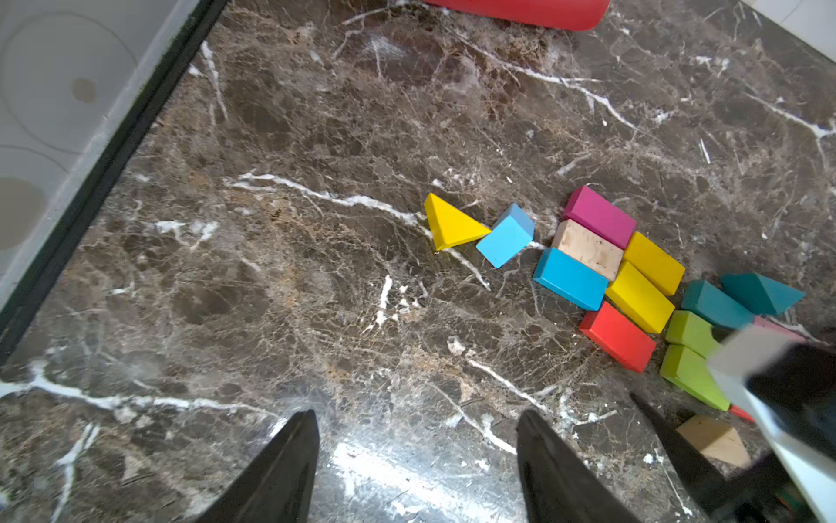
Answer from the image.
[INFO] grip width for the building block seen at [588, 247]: 29 mm
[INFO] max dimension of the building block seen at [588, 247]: 66 mm
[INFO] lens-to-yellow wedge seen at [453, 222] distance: 231 mm
